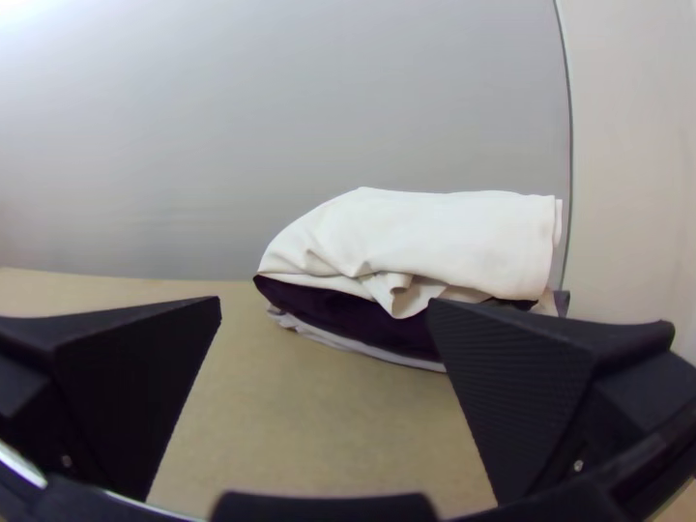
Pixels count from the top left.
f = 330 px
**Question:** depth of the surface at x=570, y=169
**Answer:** Around 25.6 inches.

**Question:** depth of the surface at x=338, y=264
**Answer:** Around 13.4 inches.

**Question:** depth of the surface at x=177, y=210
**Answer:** Around 25.7 inches.

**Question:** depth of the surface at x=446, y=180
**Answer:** Around 25.6 inches.

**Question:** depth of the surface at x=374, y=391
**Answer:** Around 11.8 inches.

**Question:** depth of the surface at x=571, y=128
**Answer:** Around 24.4 inches.

